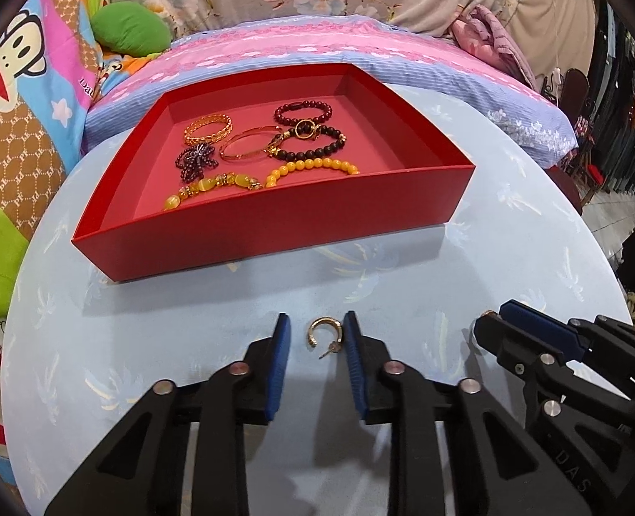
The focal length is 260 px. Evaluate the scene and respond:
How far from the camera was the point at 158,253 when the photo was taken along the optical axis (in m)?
0.123

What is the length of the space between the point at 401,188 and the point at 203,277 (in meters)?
0.122

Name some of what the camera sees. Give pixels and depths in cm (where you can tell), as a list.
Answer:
- gold bangle (208,128)
- red box (274,216): 12.2 cm

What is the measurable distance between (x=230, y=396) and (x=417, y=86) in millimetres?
505

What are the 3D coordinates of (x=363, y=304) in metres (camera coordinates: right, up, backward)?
(0.025, -0.025, -0.133)

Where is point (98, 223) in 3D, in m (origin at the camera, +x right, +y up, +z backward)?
(-0.145, 0.022, -0.123)

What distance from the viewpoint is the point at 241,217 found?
11.7 cm

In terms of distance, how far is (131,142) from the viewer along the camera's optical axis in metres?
0.165

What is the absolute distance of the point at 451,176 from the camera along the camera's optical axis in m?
0.123

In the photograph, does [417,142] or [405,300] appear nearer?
[405,300]

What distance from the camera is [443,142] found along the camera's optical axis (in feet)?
0.467

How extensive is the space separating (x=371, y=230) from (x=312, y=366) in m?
0.085

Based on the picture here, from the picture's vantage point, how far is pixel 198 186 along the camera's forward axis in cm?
17.7

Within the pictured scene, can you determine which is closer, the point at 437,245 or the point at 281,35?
the point at 437,245

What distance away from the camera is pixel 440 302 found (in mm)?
133

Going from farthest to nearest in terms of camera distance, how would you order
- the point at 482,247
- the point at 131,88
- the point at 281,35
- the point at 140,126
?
the point at 281,35, the point at 131,88, the point at 140,126, the point at 482,247

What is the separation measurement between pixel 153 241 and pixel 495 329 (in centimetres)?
17.9

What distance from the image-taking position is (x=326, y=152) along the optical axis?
20.2cm
